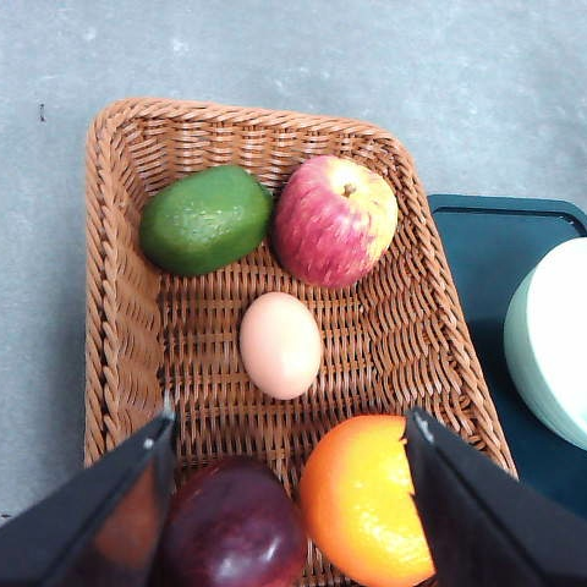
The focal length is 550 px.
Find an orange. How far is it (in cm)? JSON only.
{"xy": [361, 519], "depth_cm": 24.1}
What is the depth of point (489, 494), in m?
0.088
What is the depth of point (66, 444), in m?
0.283
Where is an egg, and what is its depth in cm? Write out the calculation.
Position in the image: (279, 330)
Edge pixels: (281, 292), (281, 399)
Span in pixels = 399 − 292 = 107 px
Real span ≈ 5.9 cm
Depth = focal length × real span / span in pixels = 550 × 5.9 / 107 = 30.3 cm
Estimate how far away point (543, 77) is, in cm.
56.9
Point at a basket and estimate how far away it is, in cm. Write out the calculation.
Position in the image: (160, 329)
Edge pixels: (87, 295), (457, 298)
Span in pixels = √((457 − 87)² + (298 − 295)²) = 370 px
Real span ≈ 20.0 cm
Depth = focal length × real span / span in pixels = 550 × 20.0 / 370 = 29.7 cm
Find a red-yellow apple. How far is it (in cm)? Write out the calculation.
Position in the image: (336, 213)
Edge pixels: (304, 281), (361, 167)
Span in pixels = √((361 − 304)² + (281 − 167)²) = 127 px
Real span ≈ 7.5 cm
Depth = focal length × real span / span in pixels = 550 × 7.5 / 127 = 32.5 cm
